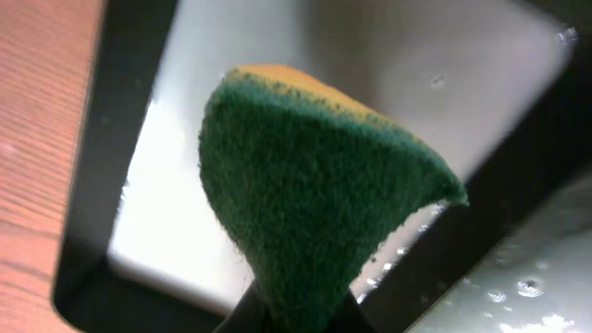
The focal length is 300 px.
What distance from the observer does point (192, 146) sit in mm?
169

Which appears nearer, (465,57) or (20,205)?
(465,57)

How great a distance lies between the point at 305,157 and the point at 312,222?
14 millimetres

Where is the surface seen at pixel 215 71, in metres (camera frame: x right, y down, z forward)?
(-0.041, -0.048, 0.150)

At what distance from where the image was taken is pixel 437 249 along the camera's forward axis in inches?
7.14

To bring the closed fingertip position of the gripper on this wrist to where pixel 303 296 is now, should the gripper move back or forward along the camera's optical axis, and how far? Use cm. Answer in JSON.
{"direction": "back", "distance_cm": 3.1}

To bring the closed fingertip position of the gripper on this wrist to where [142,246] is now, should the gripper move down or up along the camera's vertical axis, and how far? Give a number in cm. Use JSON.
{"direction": "down", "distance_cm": 2.1}

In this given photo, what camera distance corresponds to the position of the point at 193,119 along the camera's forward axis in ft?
0.53

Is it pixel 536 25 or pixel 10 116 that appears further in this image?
pixel 10 116

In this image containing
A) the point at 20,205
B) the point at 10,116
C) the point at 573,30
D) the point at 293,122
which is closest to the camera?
the point at 293,122

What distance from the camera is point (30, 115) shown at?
0.17 metres

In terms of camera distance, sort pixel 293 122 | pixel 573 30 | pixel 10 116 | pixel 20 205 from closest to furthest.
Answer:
1. pixel 293 122
2. pixel 573 30
3. pixel 10 116
4. pixel 20 205

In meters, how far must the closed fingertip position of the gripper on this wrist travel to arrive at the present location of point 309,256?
0.03

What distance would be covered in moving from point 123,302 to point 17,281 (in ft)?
0.33

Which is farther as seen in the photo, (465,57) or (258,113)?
(465,57)

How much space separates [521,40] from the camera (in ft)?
0.45

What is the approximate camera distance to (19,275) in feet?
0.75

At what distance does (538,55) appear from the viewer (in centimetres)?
13.9

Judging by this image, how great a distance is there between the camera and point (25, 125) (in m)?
0.17

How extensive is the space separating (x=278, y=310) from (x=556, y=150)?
164mm

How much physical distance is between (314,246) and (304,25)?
112mm

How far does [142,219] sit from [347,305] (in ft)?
0.56

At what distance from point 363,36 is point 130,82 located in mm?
109

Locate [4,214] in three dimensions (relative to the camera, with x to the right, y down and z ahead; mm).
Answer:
(-200, 32, 203)

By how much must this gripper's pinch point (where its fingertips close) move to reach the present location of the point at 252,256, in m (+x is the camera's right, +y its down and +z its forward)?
(-0.009, -0.013, -0.027)

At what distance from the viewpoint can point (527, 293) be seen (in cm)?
19.7

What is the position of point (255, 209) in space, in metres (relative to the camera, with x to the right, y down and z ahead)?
(-0.009, 0.009, 0.065)
